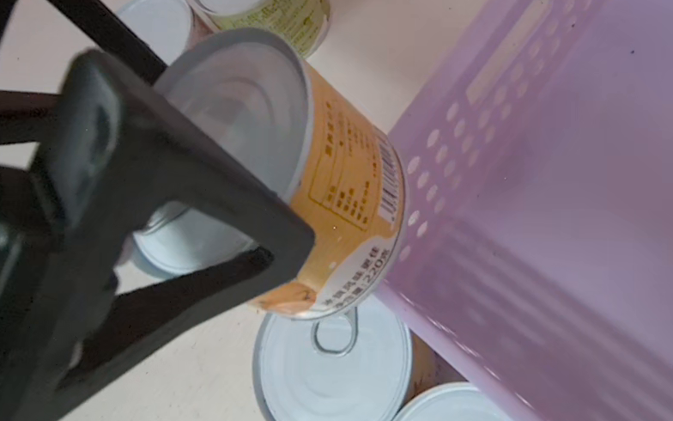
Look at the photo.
Q: Checking: how far is the lifted orange tin at column 339, row 160 from my camera right now?
A: Close to 167 millimeters.
Q: distance from camera to the spot at column 528, row 188?
A: 311 millimeters.
Q: Need depth of the spot at column 180, row 31 from the camera.
A: 368 millimeters, roughly.
